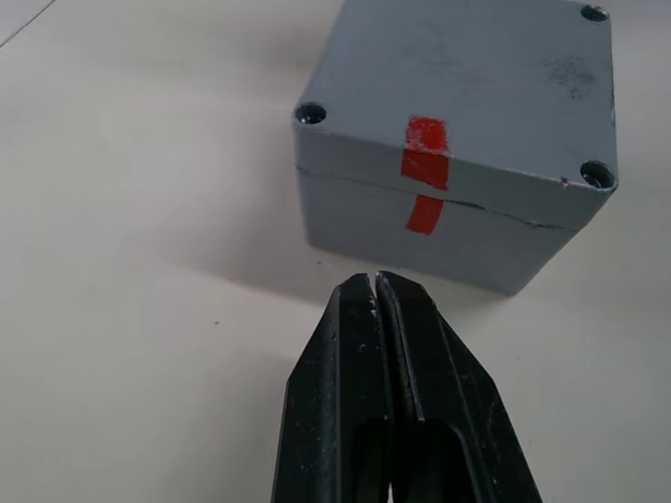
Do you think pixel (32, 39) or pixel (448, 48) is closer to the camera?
pixel (448, 48)
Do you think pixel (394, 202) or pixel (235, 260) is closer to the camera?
pixel (394, 202)
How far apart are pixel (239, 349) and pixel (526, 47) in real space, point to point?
4.8in
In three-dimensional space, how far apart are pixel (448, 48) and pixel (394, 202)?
1.8in
